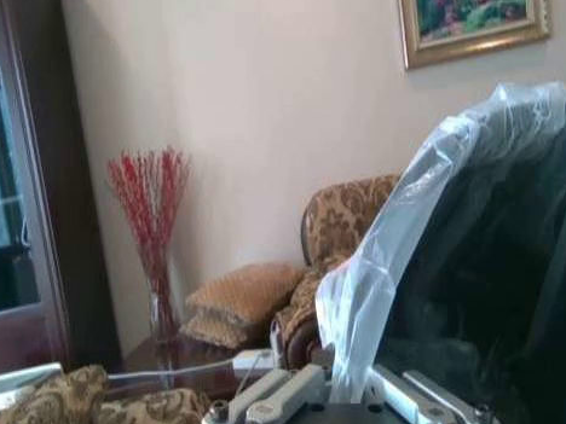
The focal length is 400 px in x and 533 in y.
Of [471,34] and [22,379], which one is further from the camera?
[471,34]

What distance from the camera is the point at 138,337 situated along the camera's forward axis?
2.269m

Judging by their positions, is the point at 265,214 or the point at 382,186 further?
the point at 265,214

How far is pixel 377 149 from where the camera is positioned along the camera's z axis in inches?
84.10

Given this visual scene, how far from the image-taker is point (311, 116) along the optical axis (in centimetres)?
216.2

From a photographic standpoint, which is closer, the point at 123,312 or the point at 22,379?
the point at 22,379

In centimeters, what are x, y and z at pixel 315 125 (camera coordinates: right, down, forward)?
(18.2, -35.8, 216.1)

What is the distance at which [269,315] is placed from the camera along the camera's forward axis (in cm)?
165.8

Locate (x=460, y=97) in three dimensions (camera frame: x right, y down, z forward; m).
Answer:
(0.981, -0.477, 2.095)

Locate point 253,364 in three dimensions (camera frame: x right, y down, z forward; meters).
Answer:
(-0.104, 0.415, 1.421)

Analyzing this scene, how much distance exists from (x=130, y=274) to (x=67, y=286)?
38.4cm

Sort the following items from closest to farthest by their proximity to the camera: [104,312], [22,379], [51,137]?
[22,379], [51,137], [104,312]

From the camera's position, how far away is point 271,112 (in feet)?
7.151

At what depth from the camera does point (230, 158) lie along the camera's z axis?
86.80 inches

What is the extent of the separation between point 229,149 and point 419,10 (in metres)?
1.181

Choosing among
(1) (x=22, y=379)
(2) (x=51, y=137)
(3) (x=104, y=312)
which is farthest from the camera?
(3) (x=104, y=312)

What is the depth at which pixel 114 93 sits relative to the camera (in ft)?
7.371

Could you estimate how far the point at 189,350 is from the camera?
70.85 inches

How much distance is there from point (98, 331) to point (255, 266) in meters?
0.891

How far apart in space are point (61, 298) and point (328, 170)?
1.381 m

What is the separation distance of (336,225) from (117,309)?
1.311m

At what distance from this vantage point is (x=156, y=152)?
7.345 feet

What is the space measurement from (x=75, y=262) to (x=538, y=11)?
8.547 ft
